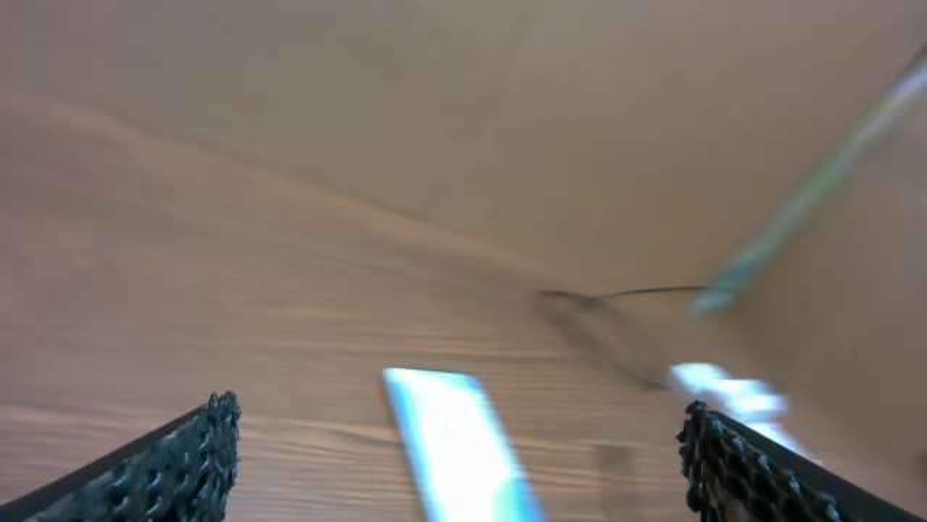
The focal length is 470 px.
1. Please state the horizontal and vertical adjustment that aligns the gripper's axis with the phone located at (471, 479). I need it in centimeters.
right: 0.5 cm, then down: 21.4 cm
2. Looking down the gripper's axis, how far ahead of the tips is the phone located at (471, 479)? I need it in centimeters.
16.1 cm
